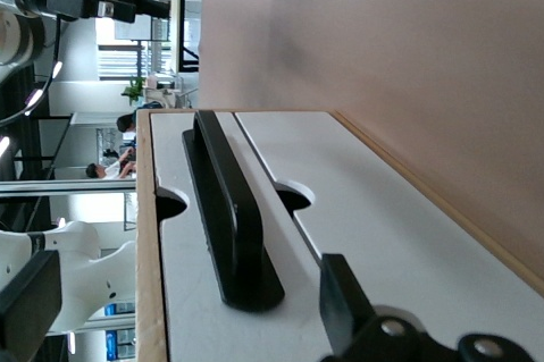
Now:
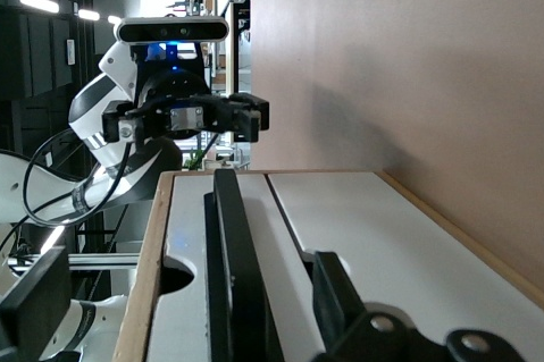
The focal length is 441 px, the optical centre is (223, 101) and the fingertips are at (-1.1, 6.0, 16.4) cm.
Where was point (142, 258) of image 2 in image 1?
[138, 189]
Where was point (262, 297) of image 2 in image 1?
[260, 221]
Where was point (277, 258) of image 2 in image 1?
[255, 187]
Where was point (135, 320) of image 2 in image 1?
[147, 240]
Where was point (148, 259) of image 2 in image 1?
[144, 190]
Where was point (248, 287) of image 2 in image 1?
[248, 213]
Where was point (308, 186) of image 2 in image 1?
[272, 124]
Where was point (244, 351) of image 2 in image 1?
[245, 260]
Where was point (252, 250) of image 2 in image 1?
[246, 183]
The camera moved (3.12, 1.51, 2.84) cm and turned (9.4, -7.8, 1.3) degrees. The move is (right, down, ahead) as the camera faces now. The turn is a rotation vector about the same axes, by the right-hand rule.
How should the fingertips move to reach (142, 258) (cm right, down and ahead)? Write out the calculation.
Same point in image 1: (138, 189)
Lens distortion: small
Without the rotation = (138, 189) rotated by (-9.4, 7.8, -1.3) degrees = (200, 267)
Shift in x = 200 - 142 = 58 px
Pixels from centre = 200 - 223 = -23 px
Depth = (focal length · move right - pixels from centre · move ahead) / shift = (441 · 3.12 - (-23) · 2.84) / 58 = (1375.92 - (-65.32)) / 58 = 1441.24 / 58 = 24.8 cm
Right of the camera = (x - centre x) · depth / focal length = (142 - 223) · 24.8 / 441 = -4.6 cm
Down from the camera = (y - centre y) · depth / focal length = (258 - 101) · 24.8 / 441 = 8.8 cm
From the fingertips = (right, down, depth) - fingertips = (-4.6, 8.8, 24.8) - (-1.1, 6.0, 16.4) = (-3.5, 2.8, 8.4) cm
Between the fingers? no
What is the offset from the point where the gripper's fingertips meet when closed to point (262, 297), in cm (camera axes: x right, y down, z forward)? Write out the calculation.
Same point in image 1: (260, 221)
Lens distortion: small
Without the rotation = (260, 221) rotated by (-9.4, 7.8, -1.3) degrees = (330, 305)
Shift in x = 330 - 262 = 68 px
Pixels from centre = 330 - 223 = 107 px
Depth = (focal length · move right - pixels from centre · move ahead) / shift = (441 · 3.12 - 107 · 2.84) / 68 = (1375.92 - 303.88) / 68 = 1072.04 / 68 = 15.8 cm
Right of the camera = (x - centre x) · depth / focal length = (262 - 223) · 15.8 / 441 = 1.4 cm
Down from the camera = (y - centre y) · depth / focal length = (297 - 101) · 15.8 / 441 = 7.0 cm
From the fingertips = (right, down, depth) - fingertips = (1.4, 7.0, 15.8) - (-1.1, 6.0, 16.4) = (2.5, 1.0, -0.6) cm
Between the fingers? maybe
